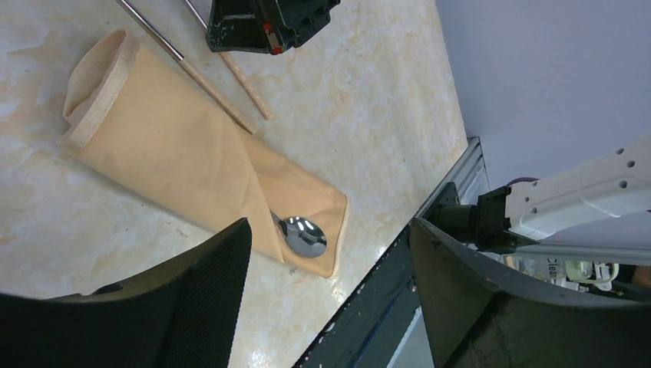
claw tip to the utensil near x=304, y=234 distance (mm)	157
